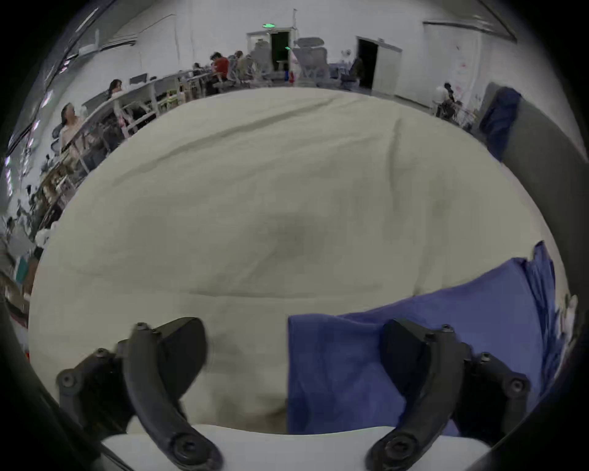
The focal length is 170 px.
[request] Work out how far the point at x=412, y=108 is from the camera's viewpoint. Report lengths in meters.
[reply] 0.614 m
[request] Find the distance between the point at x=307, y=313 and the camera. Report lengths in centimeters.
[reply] 10.4 cm
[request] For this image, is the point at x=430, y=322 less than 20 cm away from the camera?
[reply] Yes
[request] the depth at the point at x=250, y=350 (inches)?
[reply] 3.5 in
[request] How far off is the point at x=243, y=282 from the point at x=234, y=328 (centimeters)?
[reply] 3.2 cm
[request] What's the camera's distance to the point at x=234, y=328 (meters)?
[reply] 0.096 m
